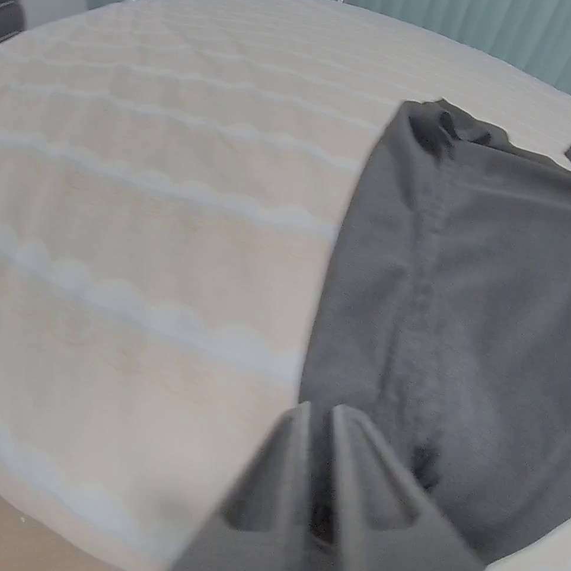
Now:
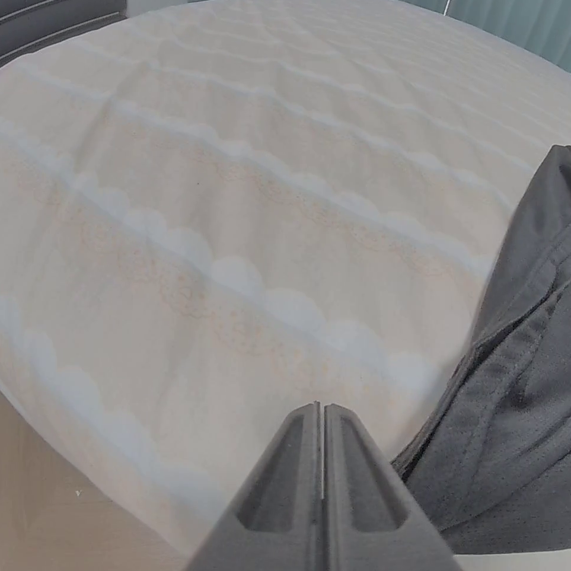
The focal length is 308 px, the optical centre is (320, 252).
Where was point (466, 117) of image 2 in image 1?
[308, 88]
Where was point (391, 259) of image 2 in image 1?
[170, 222]
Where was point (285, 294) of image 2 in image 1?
[66, 265]
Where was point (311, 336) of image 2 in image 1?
[80, 297]
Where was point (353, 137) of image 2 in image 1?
[171, 121]
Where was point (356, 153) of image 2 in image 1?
[168, 134]
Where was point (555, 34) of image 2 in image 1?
[451, 10]
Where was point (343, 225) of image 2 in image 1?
[132, 199]
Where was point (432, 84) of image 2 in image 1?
[282, 63]
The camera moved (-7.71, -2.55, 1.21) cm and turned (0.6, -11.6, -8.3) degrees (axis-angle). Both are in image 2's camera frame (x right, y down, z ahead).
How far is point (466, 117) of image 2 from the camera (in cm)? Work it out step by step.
Match in image 1: (308, 88)
Lens distortion: too large to triangulate
Depth ≈ 27.9 cm
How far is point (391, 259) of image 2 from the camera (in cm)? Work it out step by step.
Match in image 1: (170, 222)
Lens distortion: too large to triangulate
Depth ≈ 14.8 cm
